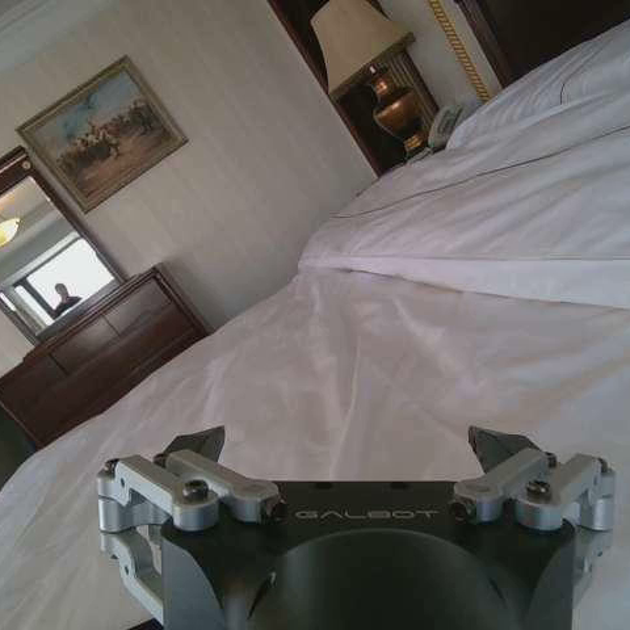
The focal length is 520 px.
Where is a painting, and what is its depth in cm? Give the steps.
Position in the image: (109, 130)
Edge pixels: (52, 170), (156, 97)
Size in the image = √((156 − 52)² + (170 − 97)²) = 127 px
Physical size ≈ 78.5 cm
Depth = focal length × physical size / size in the image = 520 × 78.5 / 127 = 321.4 cm
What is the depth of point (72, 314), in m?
3.24
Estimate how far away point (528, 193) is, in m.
0.60
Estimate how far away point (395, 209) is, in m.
1.03
